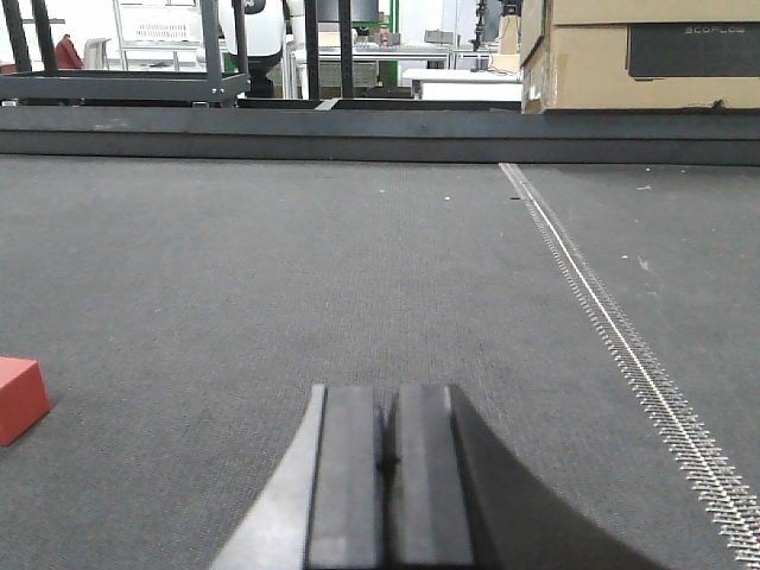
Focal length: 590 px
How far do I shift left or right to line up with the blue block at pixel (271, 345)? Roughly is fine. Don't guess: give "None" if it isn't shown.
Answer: None
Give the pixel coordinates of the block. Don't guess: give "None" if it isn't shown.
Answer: (20, 398)
